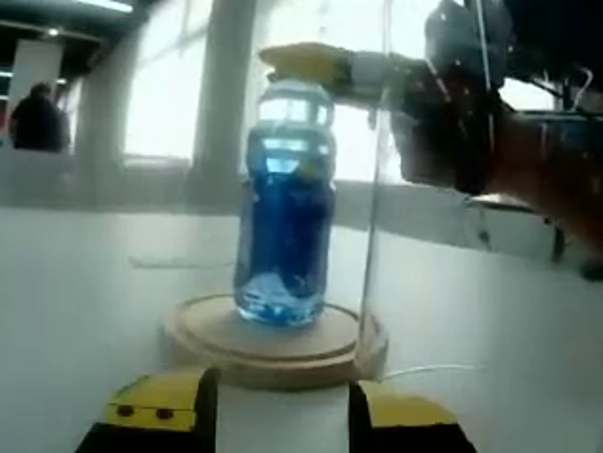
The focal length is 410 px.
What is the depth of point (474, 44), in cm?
29.0
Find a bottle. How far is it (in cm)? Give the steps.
Position in the image: (292, 146)
Edge pixels: (245, 199), (333, 207)
Span in pixels = √((333 − 245)² + (207 − 199)²) = 88 px
Physical span ≈ 6.5 cm
Depth = focal length × physical span / span in pixels = 410 × 6.5 / 88 = 30.3 cm
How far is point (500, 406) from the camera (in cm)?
21.5
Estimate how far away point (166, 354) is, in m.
0.268
